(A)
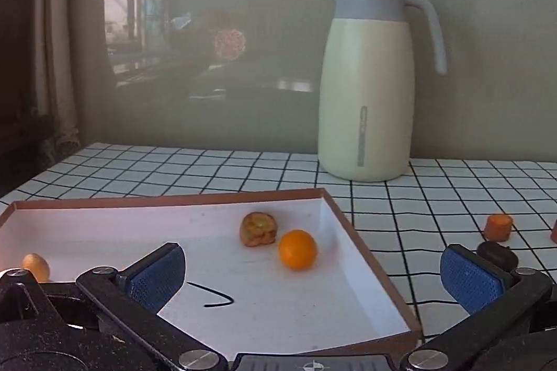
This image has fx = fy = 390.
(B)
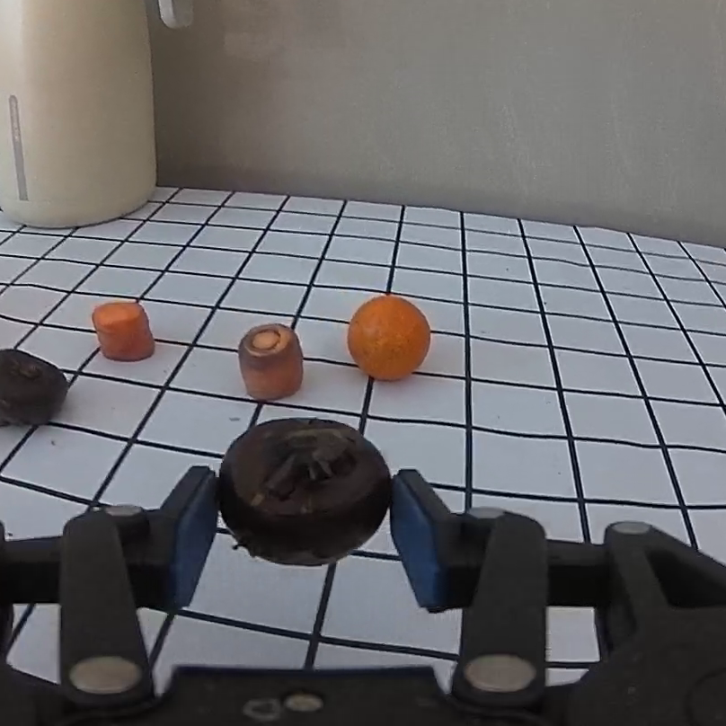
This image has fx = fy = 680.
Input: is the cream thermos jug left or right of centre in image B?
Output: Left.
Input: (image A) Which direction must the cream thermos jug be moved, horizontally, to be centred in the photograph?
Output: Left.
